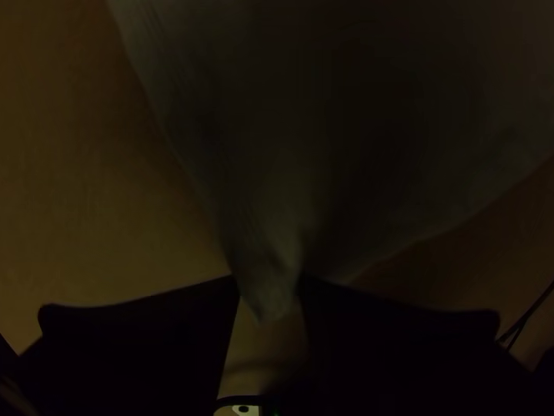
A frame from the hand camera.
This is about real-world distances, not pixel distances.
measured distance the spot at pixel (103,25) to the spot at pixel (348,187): 13.6 cm.
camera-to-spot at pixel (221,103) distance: 9.6 cm.
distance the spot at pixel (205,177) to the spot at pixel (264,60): 5.3 cm.
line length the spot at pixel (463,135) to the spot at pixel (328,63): 7.6 cm.
